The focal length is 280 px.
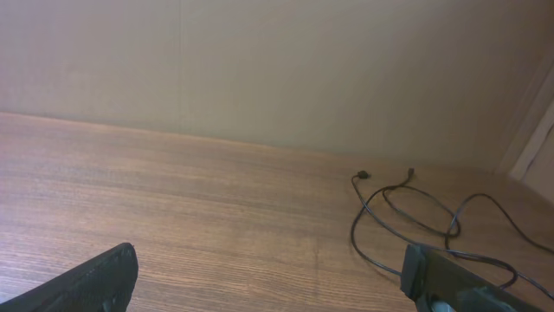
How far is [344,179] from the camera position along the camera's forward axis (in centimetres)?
54.0

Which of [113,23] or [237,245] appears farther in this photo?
[113,23]

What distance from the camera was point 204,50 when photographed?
0.579 m

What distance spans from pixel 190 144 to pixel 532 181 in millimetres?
746

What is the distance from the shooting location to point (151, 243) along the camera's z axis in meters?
0.342

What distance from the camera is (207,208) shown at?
41.5 cm

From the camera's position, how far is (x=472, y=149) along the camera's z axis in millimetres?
641

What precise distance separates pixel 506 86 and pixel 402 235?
1.394 feet

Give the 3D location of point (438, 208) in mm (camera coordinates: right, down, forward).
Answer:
(286, 92, 485)

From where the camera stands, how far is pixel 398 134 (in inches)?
25.05

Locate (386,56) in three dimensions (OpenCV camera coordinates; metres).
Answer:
(0.228, -0.200, 0.566)

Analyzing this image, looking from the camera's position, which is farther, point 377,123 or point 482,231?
point 377,123

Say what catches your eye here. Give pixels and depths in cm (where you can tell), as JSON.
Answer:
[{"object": "cables", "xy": [415, 212]}, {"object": "beige wall", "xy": [260, 70], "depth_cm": 59.1}]

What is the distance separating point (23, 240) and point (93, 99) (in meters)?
0.402

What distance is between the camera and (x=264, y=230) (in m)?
0.386

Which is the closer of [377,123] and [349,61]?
[349,61]

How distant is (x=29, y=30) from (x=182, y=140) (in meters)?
0.379

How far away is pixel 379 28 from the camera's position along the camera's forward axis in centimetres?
54.3
